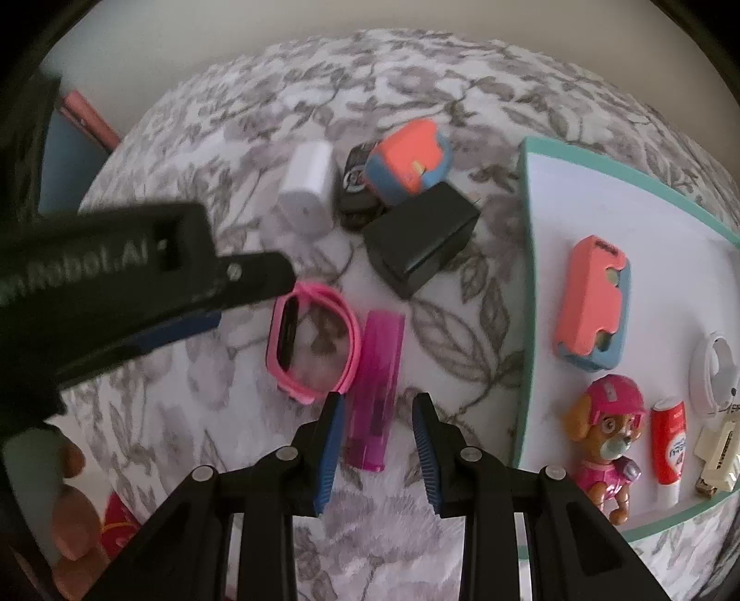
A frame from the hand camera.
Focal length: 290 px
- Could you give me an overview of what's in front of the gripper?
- A black gripper is reaching over a cloth-covered surface scattered with small items, including a pink wristband, a magenta translucent tube, a black block and a white block. To the right, a white tray with a teal rim holds a puppy toy, a small red tube and a few other things.
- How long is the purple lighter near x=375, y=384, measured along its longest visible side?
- About 8.0 centimetres.
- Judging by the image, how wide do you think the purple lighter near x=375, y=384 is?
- About 2.2 centimetres.
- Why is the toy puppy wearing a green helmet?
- The toy puppy's helmet is actually pink, not green.
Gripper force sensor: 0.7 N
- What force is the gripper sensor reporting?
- 0.7 N
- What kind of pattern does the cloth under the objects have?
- It has a print of greyish flowers and leaves on a pale background.
